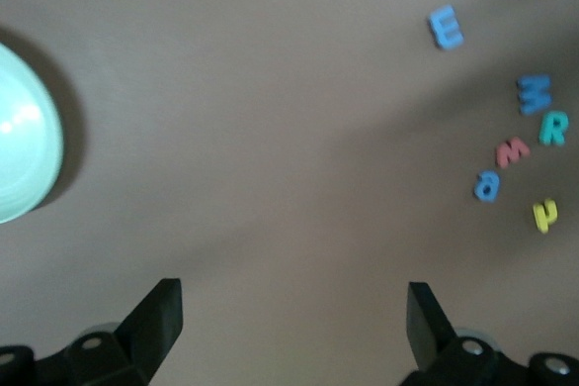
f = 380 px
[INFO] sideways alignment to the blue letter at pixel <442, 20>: 13 cm to the right.
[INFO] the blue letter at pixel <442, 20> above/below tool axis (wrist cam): 18 cm up.
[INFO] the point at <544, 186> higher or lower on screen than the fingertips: Higher.
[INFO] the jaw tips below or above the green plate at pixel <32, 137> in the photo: Below.
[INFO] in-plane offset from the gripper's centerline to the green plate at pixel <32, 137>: 28 cm to the left, 6 cm up.
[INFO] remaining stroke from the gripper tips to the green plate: 22 cm.
